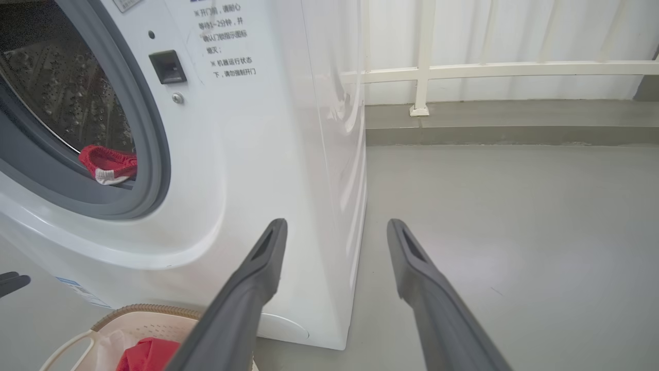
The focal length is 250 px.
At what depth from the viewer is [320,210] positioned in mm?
242

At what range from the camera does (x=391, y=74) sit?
1.014 metres

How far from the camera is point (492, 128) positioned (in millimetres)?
925

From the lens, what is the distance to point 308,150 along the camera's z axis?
0.660ft

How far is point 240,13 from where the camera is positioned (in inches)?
5.42

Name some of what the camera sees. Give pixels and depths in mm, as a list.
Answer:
- drum [62,97]: 462 mm

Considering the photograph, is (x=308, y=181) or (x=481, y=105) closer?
(x=308, y=181)

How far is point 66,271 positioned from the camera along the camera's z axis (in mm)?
459

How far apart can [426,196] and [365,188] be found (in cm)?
21.8

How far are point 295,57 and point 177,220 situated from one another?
9.83 inches

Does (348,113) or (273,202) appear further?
(348,113)

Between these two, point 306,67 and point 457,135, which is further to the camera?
point 457,135

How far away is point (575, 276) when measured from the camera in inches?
20.15

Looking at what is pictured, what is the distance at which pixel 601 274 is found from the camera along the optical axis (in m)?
0.504

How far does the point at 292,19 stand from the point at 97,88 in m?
0.636

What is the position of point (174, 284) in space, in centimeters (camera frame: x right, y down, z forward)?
(-24.1, 11.8, 38.5)

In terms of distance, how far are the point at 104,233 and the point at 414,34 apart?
3.694ft

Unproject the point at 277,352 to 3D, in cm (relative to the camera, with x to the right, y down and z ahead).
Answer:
(-10.2, 27.8, 48.1)
